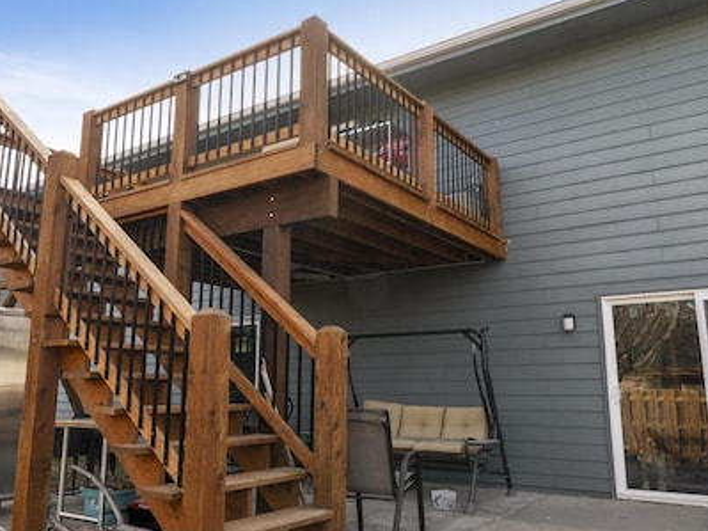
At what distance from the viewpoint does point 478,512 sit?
4844 mm

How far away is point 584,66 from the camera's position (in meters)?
6.18

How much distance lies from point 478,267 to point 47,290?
4426 mm

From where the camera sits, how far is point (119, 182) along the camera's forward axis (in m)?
4.95

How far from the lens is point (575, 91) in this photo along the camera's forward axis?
6.19m

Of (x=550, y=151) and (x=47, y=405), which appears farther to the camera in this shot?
(x=550, y=151)

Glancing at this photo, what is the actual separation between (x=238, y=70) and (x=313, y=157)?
1093 millimetres

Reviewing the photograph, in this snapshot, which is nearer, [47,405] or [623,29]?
[47,405]

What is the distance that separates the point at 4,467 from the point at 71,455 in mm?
599

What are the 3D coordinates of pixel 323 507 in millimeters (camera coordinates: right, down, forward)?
(-175, 1383, 3260)

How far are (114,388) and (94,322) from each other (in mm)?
558

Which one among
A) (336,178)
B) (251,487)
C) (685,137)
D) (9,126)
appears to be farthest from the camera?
(685,137)

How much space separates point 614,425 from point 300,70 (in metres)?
4.25

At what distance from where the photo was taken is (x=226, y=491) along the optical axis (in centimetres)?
276

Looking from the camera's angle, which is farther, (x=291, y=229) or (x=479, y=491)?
(x=479, y=491)

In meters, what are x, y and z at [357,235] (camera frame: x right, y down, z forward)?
(0.03, -0.27, 5.15)

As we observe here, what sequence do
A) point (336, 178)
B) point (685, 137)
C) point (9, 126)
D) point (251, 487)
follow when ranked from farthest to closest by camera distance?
point (685, 137), point (9, 126), point (336, 178), point (251, 487)

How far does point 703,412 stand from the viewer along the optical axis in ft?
16.4

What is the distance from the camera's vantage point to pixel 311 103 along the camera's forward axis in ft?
12.3

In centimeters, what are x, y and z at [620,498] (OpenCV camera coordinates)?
(243, 213, 528)

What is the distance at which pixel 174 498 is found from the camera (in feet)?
9.06

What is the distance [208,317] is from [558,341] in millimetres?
4209

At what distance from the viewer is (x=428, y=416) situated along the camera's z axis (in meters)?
6.05
